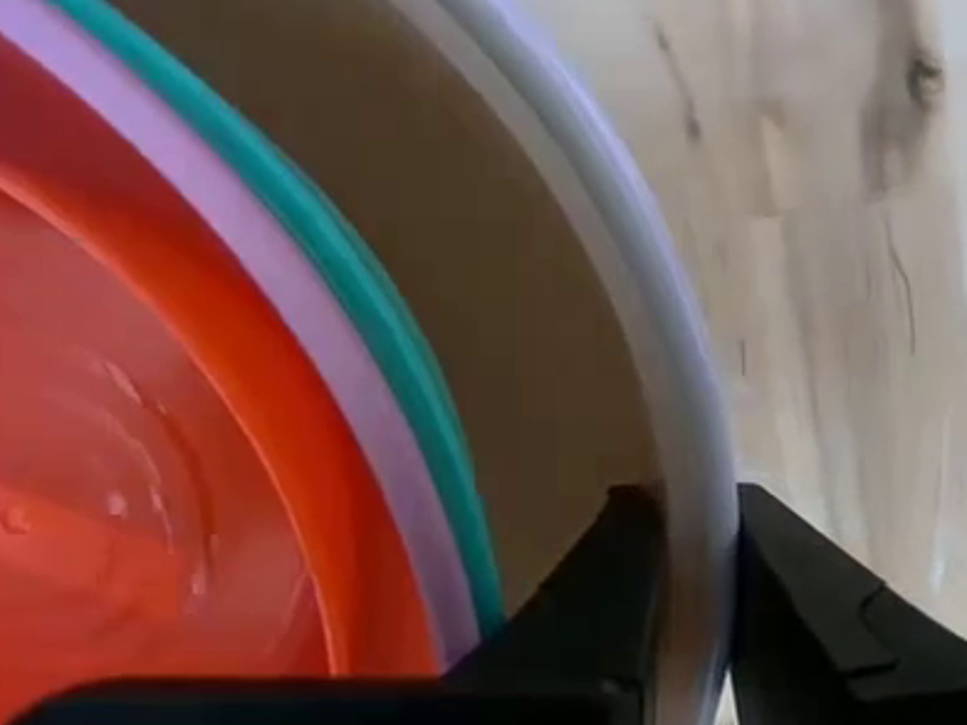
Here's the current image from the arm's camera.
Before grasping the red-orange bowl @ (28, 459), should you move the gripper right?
no

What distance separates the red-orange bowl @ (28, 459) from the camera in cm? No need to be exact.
about 12 cm

